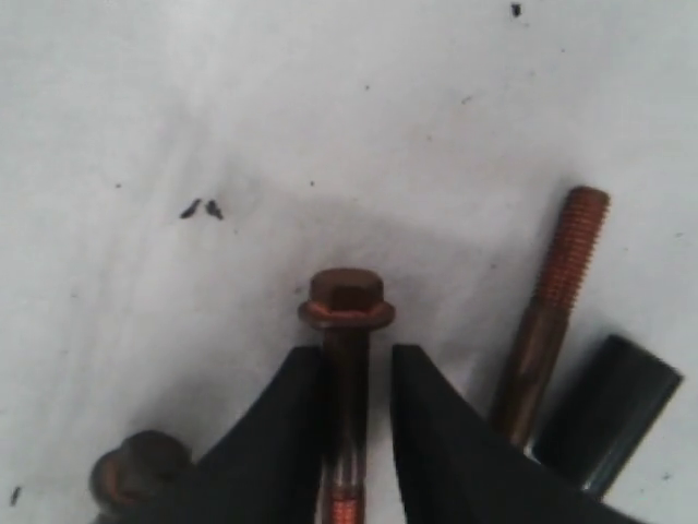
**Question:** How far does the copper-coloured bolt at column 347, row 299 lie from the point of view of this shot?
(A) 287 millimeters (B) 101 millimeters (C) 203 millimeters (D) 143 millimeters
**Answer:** B

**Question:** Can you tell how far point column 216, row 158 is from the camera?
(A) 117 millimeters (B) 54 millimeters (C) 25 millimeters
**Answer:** A

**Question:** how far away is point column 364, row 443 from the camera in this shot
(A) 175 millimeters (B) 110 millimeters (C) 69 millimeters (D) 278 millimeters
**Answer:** B

